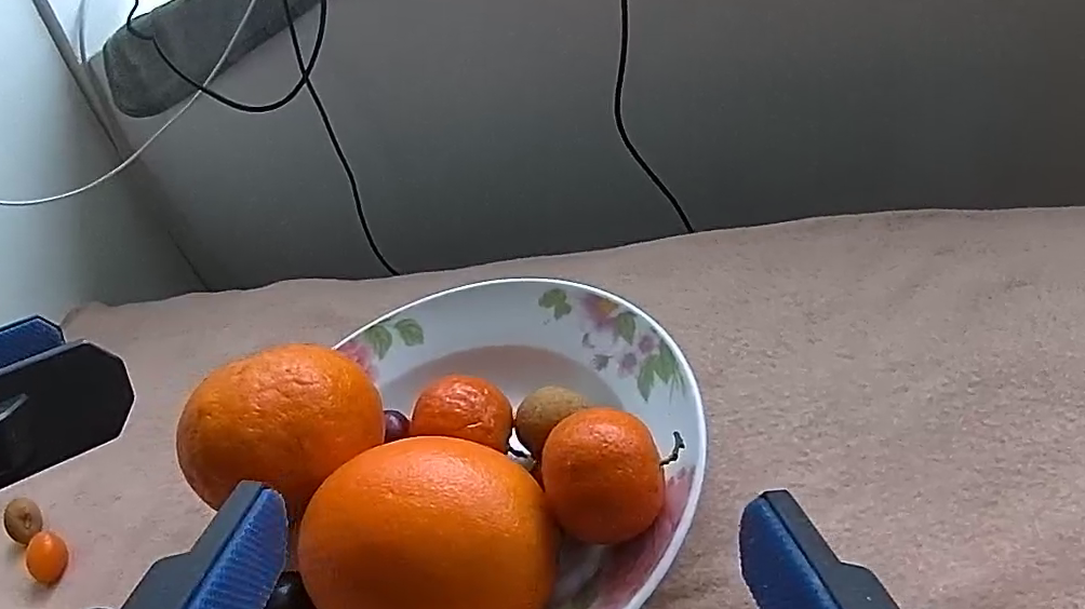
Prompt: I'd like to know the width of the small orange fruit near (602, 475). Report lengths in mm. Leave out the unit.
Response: 31

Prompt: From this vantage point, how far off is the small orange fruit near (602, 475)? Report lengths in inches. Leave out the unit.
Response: 6.5

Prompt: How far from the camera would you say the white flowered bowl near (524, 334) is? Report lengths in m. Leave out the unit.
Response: 0.265

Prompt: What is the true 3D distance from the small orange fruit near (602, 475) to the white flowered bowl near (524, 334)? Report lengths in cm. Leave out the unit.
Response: 10.7

